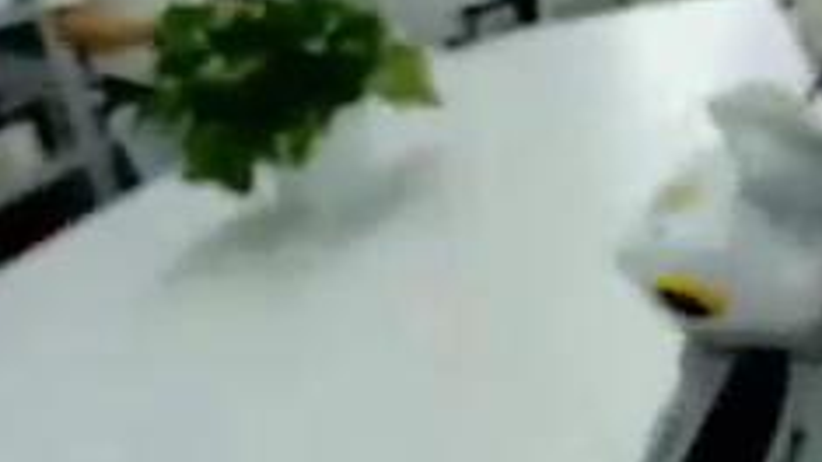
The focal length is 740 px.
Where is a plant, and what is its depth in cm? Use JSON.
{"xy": [257, 75], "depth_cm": 80.3}
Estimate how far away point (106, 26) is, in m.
1.532
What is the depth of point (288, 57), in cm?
80.6
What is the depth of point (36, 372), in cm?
66.1
